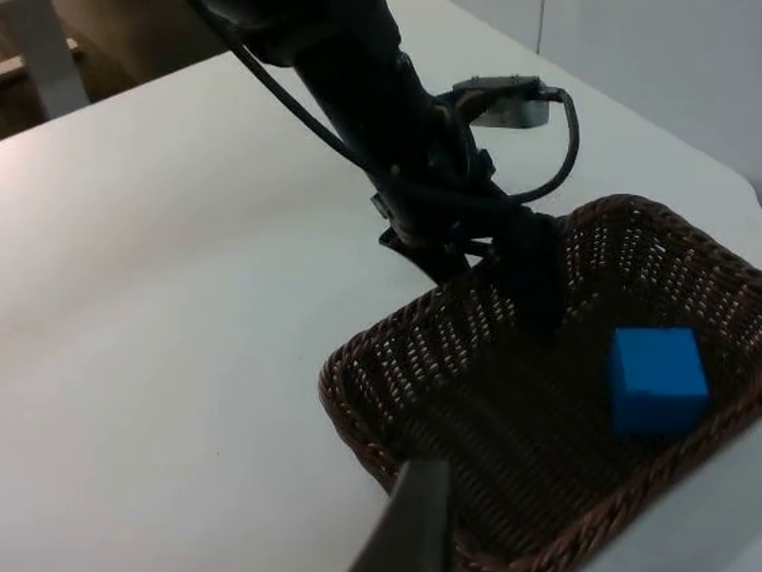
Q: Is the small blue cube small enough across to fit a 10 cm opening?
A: yep
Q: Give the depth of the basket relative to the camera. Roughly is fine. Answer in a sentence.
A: It's roughly 57 cm from the lens.
